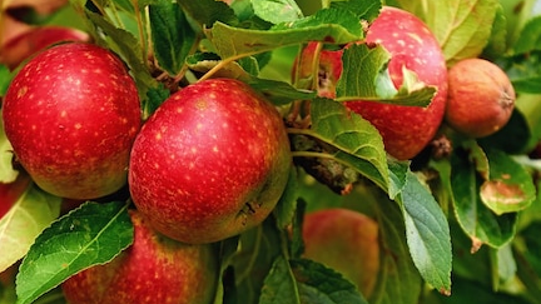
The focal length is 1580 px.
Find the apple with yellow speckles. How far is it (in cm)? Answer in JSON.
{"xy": [209, 162], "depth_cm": 52.7}
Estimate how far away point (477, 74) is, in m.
0.57
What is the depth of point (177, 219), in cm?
53.6
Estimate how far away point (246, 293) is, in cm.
61.2
